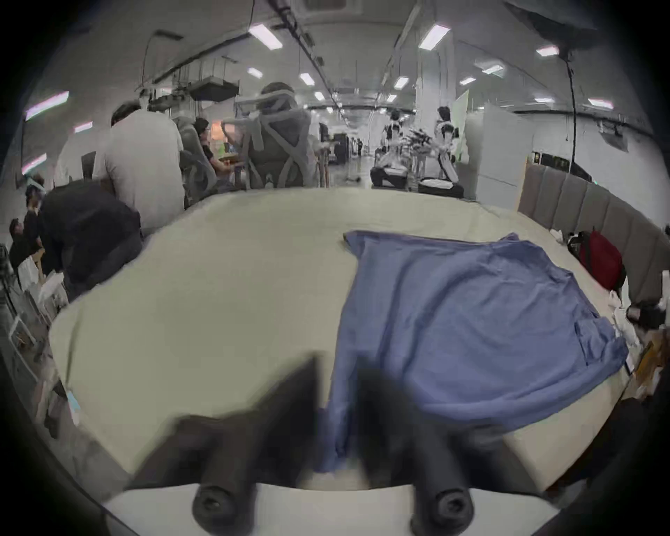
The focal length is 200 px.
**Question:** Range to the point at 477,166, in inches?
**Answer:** Roughly 92.2 in.

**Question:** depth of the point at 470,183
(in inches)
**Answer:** Estimated at 102.8 in.

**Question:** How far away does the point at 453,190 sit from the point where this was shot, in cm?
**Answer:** 251.6 cm, roughly.

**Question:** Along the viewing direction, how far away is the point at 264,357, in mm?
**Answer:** Somewhere near 244 mm.

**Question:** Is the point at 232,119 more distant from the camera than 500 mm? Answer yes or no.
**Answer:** Yes

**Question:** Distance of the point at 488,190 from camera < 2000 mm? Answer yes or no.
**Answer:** No

